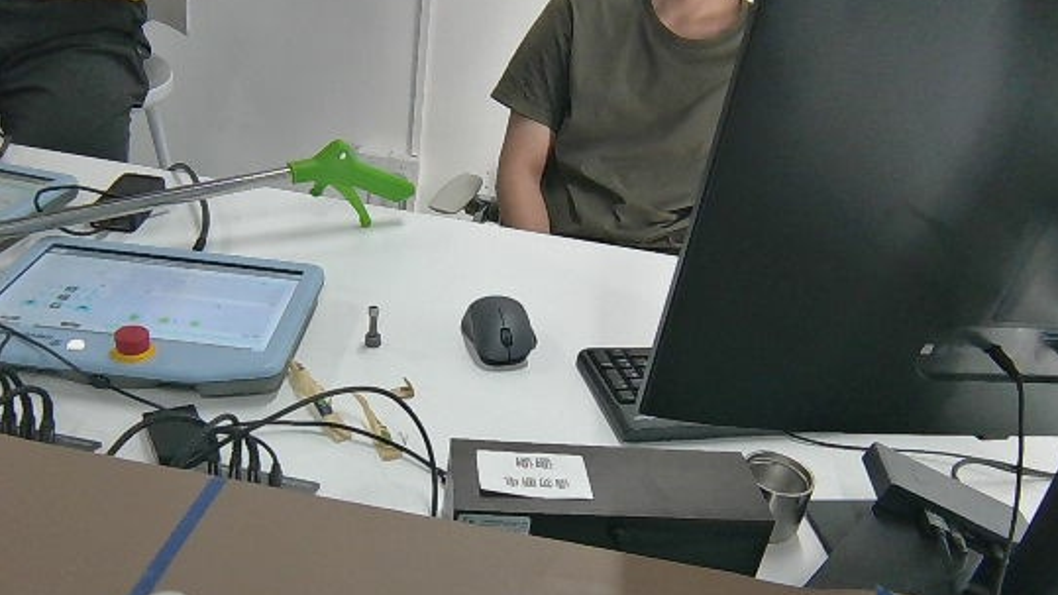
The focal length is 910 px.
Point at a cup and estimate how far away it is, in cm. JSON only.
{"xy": [786, 482], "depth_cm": 72.5}
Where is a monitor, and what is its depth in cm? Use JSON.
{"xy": [913, 207], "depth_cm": 52.5}
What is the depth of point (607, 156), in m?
1.475
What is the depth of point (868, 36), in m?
0.466
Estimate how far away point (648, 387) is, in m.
0.600
